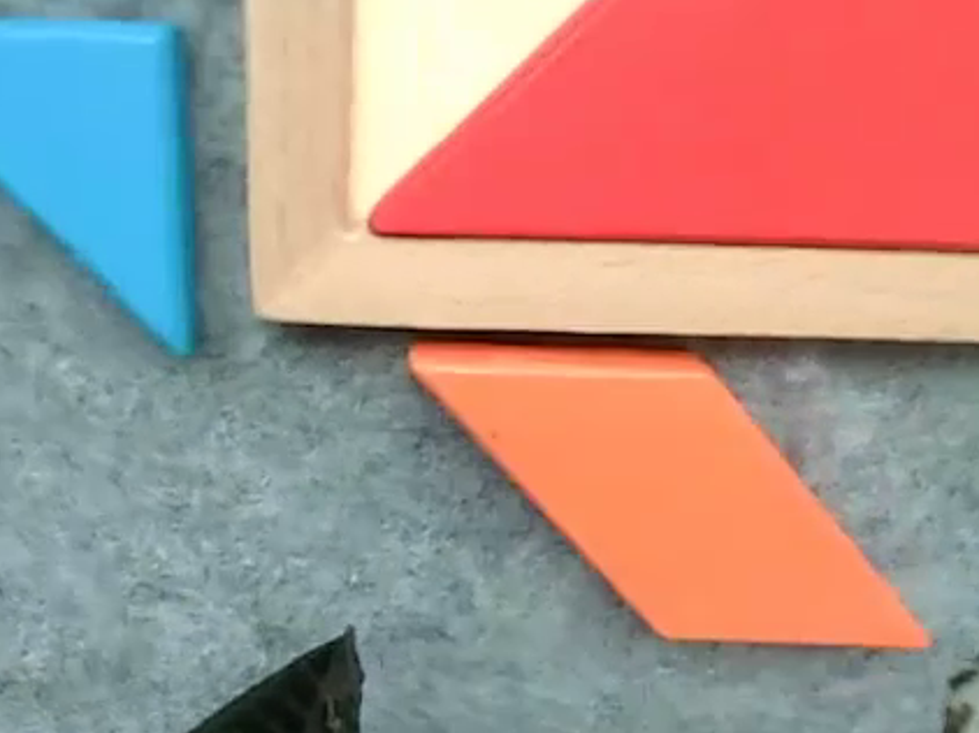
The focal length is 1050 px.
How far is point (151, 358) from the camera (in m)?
0.127
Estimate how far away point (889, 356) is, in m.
0.124
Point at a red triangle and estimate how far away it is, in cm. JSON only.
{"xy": [813, 107], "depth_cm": 10.5}
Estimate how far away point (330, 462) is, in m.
0.133
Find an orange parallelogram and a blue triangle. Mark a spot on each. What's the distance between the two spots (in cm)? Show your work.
Orange parallelogram: pixel (662, 490), depth ≈ 12.3 cm
Blue triangle: pixel (59, 144), depth ≈ 10.8 cm
Gap in the image plane ≈ 7.5 cm
Depth gap = 12.3 − 10.8 = 1.5 cm
Distance = √(gap in the image plane² + depth gap²) = √(7.5² + 1.5²) = 7.6 cm
